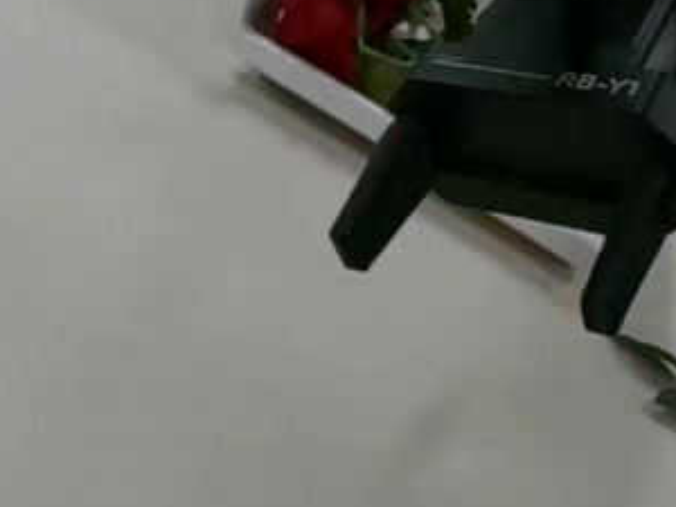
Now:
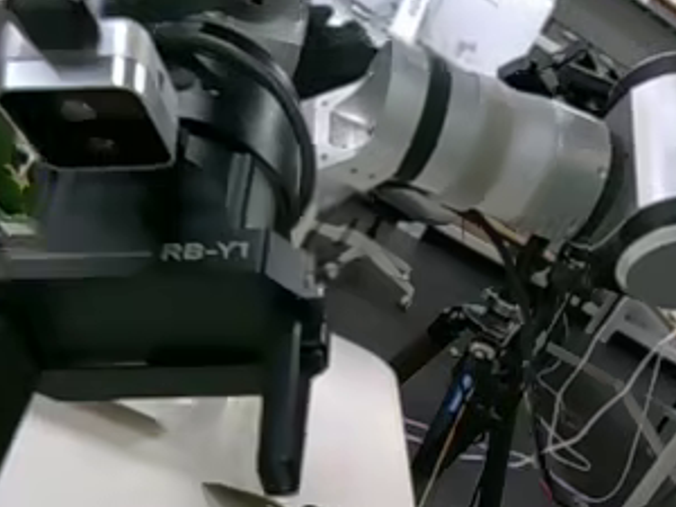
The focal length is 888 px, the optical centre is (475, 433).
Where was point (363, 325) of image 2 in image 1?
out of view
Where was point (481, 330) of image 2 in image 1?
out of view
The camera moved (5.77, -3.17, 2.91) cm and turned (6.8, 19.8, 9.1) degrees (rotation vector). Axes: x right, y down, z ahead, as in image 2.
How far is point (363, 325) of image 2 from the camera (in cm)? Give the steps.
Match in image 1: out of view, so can't triangulate
Depth ~ 370.4 cm
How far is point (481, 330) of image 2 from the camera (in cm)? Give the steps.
Match in image 1: out of view, so can't triangulate
Depth ~ 134.7 cm
